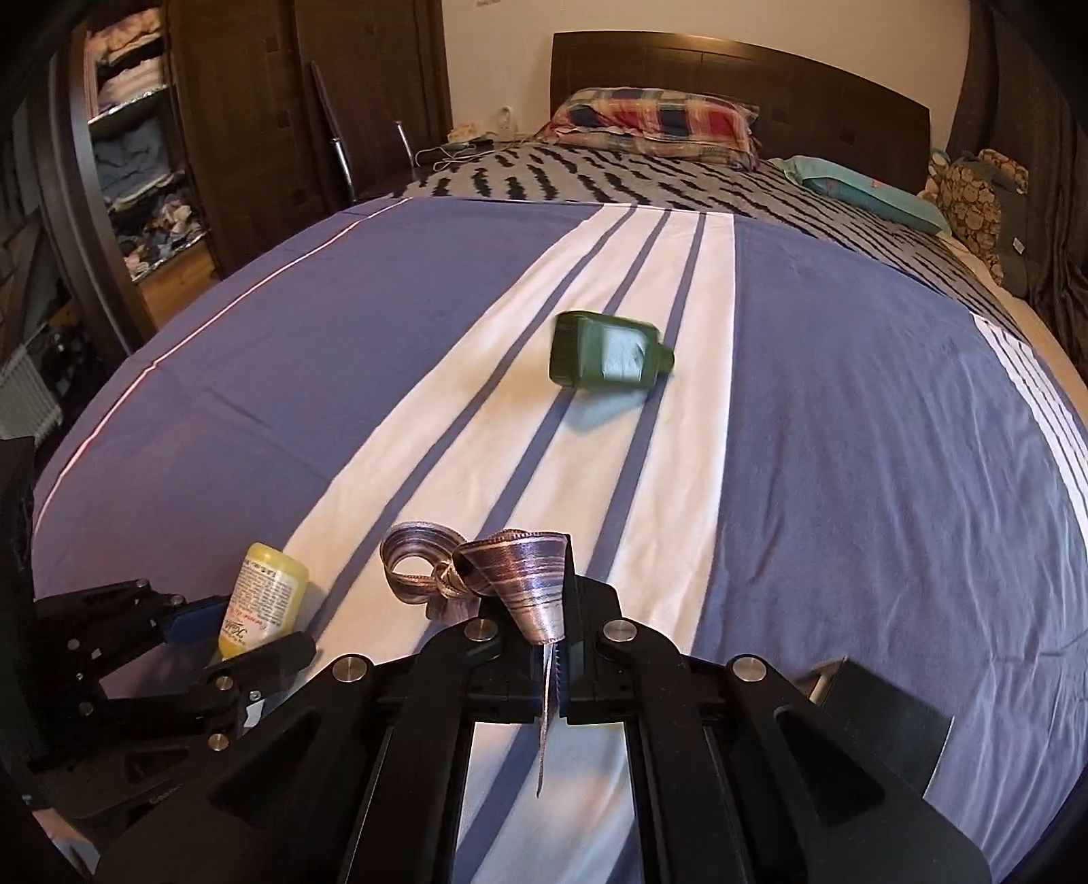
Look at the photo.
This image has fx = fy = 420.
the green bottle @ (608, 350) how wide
4.0cm

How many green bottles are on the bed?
There is one green bottle on the bed.

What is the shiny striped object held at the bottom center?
It is a ribbon.

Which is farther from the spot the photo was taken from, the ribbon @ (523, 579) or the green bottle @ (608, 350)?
the green bottle

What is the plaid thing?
It is a pillow.

